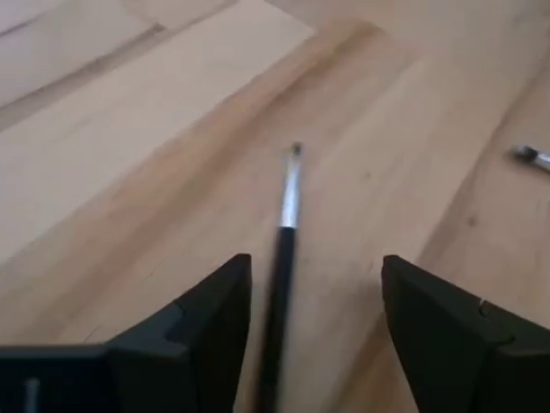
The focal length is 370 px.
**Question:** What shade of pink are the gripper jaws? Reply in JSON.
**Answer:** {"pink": false, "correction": "The gripper jaws are black."}

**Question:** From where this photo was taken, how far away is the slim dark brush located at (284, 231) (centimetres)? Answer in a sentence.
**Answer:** The depth is 12.2 cm.

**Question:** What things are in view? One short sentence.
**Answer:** Two thin brushes lie on a wooden surface, with black gripper jaws at the bottom edge.

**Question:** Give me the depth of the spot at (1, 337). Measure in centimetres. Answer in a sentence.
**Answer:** I'd say 9.8 cm.

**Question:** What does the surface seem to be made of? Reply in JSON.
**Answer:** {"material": "wood"}

